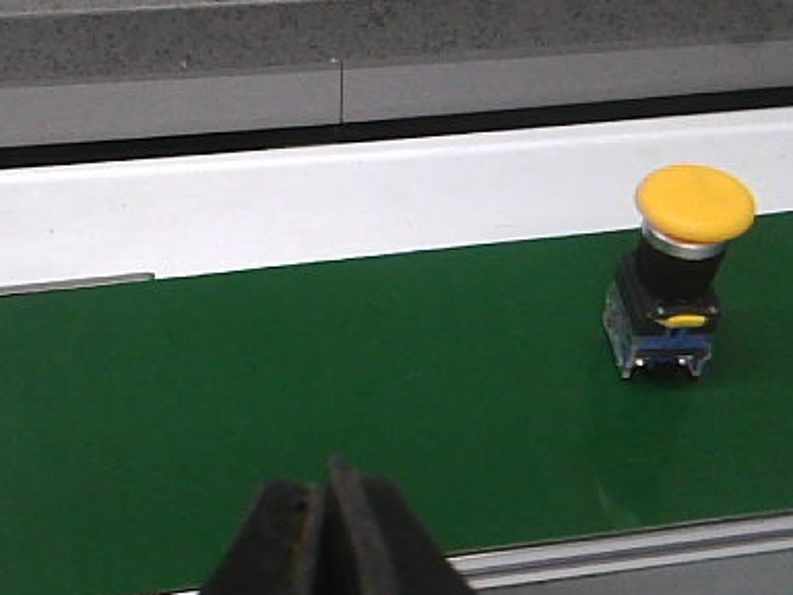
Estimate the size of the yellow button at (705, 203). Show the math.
Real size ≈ 3.7 cm
Endpoints: (637, 203), (752, 203)
Size in the image = 752 − 637 = 115 px
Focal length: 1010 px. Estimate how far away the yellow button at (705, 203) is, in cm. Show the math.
Depth = focal length × real size / size in the image = 1010 × 3.7 / 115 = 32.5 cm
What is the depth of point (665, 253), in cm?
34.5
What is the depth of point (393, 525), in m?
0.102
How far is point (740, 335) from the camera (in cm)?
39.6
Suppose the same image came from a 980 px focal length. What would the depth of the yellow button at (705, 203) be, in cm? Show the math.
Depth = focal length × real size / size in the image = 980 × 3.7 / 115 = 31.5 cm
